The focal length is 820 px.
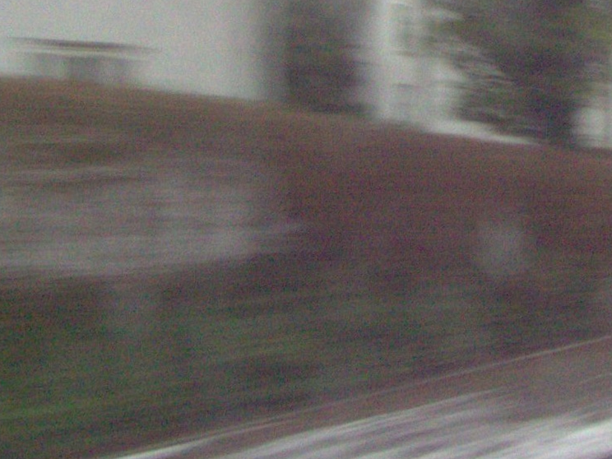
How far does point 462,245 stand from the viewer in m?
5.92

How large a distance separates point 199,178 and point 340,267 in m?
1.01

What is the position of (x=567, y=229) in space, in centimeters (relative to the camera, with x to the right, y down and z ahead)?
(206, 0, 626)

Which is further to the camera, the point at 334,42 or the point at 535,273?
the point at 334,42

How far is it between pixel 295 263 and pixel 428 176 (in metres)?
0.98

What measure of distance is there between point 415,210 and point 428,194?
0.55 ft

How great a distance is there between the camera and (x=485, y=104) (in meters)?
7.99

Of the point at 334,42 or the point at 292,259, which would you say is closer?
the point at 292,259

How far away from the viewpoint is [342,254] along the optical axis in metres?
5.10

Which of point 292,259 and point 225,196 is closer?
point 225,196

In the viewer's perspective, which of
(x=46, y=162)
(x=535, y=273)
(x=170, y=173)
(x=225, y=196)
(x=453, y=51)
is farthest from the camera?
(x=453, y=51)

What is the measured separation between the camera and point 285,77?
16832mm

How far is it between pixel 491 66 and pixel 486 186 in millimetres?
3049

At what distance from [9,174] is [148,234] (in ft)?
2.17

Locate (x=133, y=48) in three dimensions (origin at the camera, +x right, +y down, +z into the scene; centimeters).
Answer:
(-155, -160, 758)

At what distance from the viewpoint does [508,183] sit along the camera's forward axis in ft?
19.2

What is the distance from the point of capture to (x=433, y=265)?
533cm

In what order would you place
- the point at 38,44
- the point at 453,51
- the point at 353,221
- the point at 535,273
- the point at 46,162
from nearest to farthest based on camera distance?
the point at 46,162
the point at 353,221
the point at 535,273
the point at 38,44
the point at 453,51

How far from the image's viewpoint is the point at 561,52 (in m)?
7.42

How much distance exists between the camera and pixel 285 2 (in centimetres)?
1514

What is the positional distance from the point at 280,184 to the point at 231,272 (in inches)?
21.0

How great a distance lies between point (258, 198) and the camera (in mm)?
4587

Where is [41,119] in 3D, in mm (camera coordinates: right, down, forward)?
(-1161, -473, 3758)
